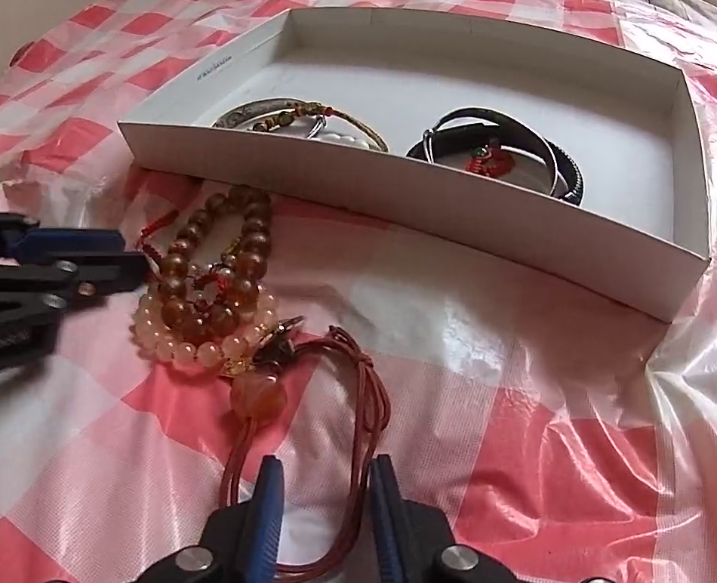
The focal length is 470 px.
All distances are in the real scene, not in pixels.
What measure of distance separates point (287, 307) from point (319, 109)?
0.136 meters

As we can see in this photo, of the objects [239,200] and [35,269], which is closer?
[35,269]

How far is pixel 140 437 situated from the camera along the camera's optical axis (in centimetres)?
11.9

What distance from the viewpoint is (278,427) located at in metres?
0.129

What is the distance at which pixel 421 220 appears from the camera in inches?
7.08

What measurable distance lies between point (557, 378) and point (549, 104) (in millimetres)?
186

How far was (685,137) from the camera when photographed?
188 millimetres

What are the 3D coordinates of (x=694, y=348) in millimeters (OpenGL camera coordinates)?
(120, -15, -133)

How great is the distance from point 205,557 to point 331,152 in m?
0.149

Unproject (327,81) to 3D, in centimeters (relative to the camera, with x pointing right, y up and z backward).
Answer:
(-1.8, 14.2, -29.0)

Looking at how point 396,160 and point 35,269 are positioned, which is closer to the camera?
point 35,269

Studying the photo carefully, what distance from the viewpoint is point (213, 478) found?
11.4cm

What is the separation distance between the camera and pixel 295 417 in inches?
5.15

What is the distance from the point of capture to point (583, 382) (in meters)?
0.133

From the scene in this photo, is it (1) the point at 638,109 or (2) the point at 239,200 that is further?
(1) the point at 638,109

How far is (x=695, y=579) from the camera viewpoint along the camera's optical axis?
76mm

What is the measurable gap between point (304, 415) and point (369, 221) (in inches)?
3.48

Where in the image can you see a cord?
(363, 411)
